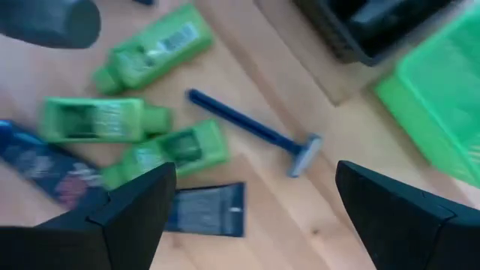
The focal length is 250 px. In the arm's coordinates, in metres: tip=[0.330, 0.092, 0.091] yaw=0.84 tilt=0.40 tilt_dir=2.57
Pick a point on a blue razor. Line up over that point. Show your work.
Blue razor: at (251, 128)
Where the gripper would land: (259, 160)
Error right in the image: about -0.007 m
Error up in the image: about 0.027 m
Image right, in the arm's axes = (cos(yaw), sin(yaw)) = (cos(0.84), sin(0.84)) = (0.667, 0.745)
Image up, in the arm's axes = (-sin(yaw), cos(yaw)) = (-0.745, 0.667)
Move = error right * image right + error up * image up = -0.007 * (0.667, 0.745) + 0.027 * (-0.745, 0.667) = (-0.025, 0.013) m
Target = tip + move = (0.330, 0.092) + (-0.025, 0.013) = (0.305, 0.105) m
Length of the move = sqrt((-0.025)^2 + 0.013^2) = 0.028 m
Lined up to begin with (within 0.02 m)? 0.028 >= 0.02, so no
